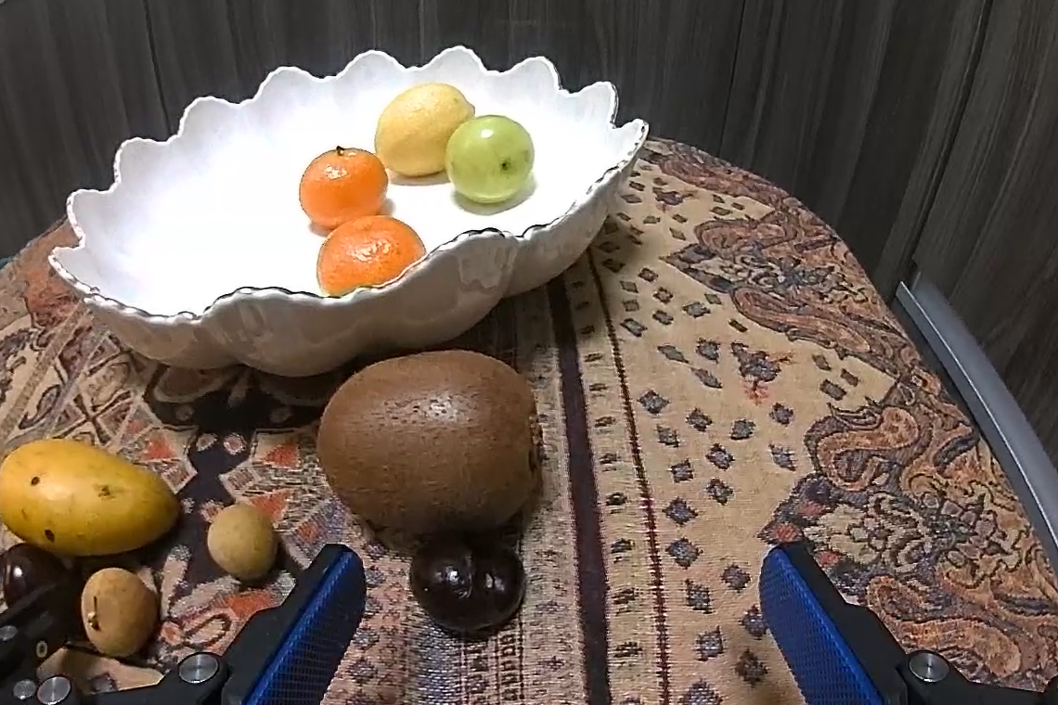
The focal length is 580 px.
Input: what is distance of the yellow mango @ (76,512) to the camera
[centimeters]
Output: It's 12.2 cm away.
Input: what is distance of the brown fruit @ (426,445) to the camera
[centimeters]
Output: It's 13.5 cm away.
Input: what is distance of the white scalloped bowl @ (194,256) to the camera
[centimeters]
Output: It's 25.0 cm away.
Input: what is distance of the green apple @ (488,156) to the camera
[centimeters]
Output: It's 26.9 cm away.
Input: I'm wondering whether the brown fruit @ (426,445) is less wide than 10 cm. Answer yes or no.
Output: yes
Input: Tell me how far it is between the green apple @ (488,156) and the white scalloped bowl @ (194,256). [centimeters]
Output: My estimate is 16.4 cm.
